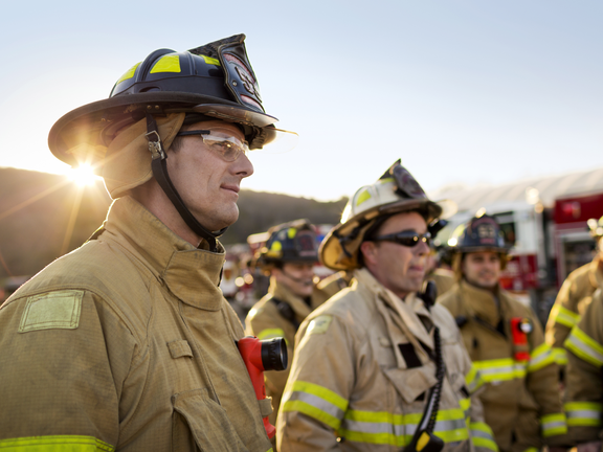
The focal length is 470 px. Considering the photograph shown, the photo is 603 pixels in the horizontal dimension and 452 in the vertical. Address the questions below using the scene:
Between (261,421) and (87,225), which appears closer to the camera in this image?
(261,421)

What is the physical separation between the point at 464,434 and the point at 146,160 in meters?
2.28

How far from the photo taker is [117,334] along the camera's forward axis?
1.25 metres

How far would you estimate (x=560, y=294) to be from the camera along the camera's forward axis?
6.74 meters

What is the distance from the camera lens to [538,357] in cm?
446

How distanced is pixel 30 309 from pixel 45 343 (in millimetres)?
125

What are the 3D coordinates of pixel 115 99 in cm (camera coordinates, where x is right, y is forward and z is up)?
(-64, 163, 44)

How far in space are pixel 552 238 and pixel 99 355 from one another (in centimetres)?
1519

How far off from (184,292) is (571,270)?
14.3m

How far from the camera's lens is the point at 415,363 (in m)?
2.71

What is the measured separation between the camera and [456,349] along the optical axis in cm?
309

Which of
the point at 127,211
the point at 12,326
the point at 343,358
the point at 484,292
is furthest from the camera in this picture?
the point at 484,292

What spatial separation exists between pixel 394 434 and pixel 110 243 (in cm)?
183

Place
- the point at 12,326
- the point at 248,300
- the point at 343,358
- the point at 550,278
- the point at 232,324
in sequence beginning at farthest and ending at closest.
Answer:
the point at 248,300 → the point at 550,278 → the point at 343,358 → the point at 232,324 → the point at 12,326

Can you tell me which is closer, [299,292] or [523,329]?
[523,329]

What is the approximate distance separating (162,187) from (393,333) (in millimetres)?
1726

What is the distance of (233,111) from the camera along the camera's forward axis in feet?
5.63

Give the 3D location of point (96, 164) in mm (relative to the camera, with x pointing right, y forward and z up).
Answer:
(-834, 1914, 249)

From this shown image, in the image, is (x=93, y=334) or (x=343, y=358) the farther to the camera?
(x=343, y=358)

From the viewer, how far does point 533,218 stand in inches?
559

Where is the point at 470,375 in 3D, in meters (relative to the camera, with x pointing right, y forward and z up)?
(1.15, 3.23, -1.02)

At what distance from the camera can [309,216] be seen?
1629 inches

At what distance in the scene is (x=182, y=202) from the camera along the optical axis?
166 cm
